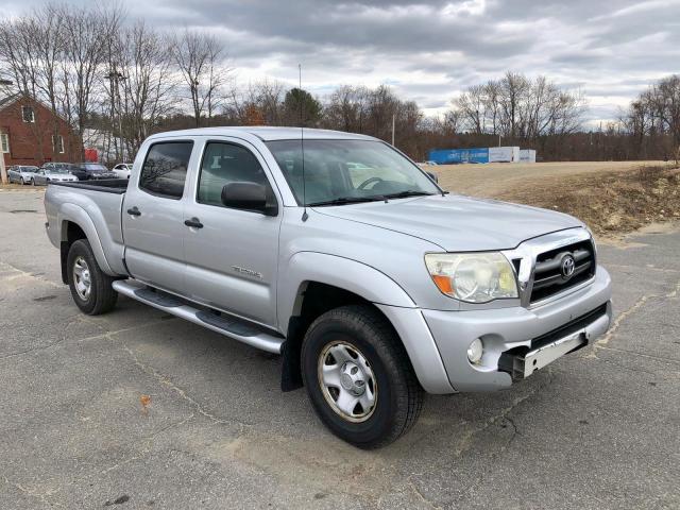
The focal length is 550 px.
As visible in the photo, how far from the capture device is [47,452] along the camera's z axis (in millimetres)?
3213

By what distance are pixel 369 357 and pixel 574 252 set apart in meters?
1.41

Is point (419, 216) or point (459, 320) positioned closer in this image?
point (459, 320)

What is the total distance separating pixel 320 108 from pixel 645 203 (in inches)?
2491

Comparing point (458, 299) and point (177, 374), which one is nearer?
point (458, 299)

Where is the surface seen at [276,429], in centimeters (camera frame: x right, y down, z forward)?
(-40, 111, 346)

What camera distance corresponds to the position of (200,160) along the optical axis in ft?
14.0

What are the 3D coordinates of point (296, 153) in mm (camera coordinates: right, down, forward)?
(-309, -728, 3918)

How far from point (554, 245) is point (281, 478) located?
77.6 inches

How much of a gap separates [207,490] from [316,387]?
0.85 metres

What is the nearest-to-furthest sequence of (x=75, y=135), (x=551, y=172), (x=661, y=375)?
(x=661, y=375) < (x=551, y=172) < (x=75, y=135)

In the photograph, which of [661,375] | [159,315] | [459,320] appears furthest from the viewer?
[159,315]

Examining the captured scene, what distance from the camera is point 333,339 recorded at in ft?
10.4

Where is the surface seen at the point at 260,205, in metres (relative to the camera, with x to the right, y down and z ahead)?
(-0.50, -0.31, 3.45)

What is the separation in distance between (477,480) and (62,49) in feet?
142

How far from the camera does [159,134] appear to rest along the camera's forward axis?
5004 mm

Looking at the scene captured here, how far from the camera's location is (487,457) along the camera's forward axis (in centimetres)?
311

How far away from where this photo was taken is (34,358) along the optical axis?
468cm

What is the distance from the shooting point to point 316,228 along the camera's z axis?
129 inches

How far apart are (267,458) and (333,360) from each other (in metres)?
0.67

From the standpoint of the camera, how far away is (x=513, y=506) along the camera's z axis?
267cm

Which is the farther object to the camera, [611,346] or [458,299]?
[611,346]

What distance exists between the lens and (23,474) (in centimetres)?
299
